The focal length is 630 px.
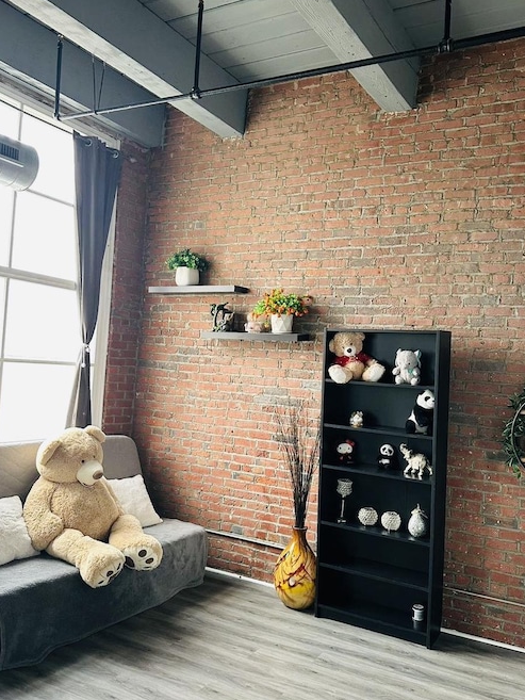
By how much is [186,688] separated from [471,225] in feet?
10.5

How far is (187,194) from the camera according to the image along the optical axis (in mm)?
5255

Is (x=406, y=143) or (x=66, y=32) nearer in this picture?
(x=66, y=32)

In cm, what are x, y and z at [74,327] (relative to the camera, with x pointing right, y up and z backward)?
(-149, 18, -495)

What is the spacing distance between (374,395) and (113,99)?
299 cm

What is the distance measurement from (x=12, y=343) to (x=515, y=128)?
12.0ft

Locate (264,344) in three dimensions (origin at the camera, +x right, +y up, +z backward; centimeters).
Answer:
(2, 4, -484)

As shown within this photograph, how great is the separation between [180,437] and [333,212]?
217cm

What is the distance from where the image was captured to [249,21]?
405cm

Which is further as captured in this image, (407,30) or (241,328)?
(241,328)

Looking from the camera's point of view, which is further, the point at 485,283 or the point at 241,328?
the point at 241,328

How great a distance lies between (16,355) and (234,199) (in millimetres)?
2055

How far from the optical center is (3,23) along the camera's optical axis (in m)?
3.93

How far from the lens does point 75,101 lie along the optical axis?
452 cm

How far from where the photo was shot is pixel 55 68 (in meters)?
4.30

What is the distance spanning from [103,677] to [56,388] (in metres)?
2.25

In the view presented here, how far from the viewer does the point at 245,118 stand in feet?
16.5

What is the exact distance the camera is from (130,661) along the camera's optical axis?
11.1 feet

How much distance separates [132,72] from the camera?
4071 mm

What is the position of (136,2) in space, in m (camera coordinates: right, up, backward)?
(-0.78, 2.15, -3.88)

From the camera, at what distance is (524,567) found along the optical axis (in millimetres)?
3857
